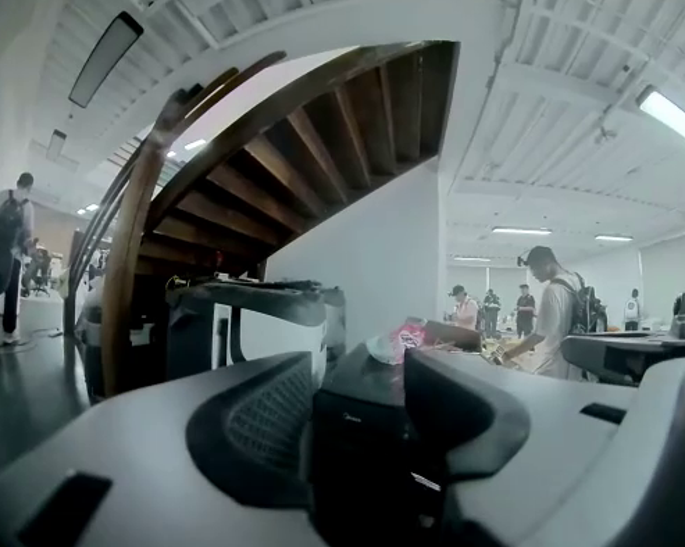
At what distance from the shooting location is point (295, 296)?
94.8cm

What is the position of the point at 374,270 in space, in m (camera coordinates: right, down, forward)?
(0.330, -0.034, 2.176)

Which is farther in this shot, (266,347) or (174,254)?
(174,254)

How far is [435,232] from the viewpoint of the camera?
2.066m

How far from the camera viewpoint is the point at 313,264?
234.0cm

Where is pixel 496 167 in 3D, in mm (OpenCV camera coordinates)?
(2041, -1382, 2160)

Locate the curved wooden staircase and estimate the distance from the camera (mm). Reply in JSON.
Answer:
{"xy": [295, 149], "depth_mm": 1303}

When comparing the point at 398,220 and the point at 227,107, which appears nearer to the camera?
the point at 227,107

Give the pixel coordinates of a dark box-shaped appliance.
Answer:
(356,454)

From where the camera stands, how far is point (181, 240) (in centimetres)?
154.7

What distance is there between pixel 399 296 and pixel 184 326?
1808mm

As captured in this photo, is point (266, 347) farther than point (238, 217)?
No

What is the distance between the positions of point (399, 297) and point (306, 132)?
66.84 inches

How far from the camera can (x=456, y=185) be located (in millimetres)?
2387

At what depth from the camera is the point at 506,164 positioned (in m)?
2.050

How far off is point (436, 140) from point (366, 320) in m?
2.043

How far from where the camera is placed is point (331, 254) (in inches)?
90.04

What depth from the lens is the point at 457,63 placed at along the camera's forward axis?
2.681 feet

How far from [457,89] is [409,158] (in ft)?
3.236
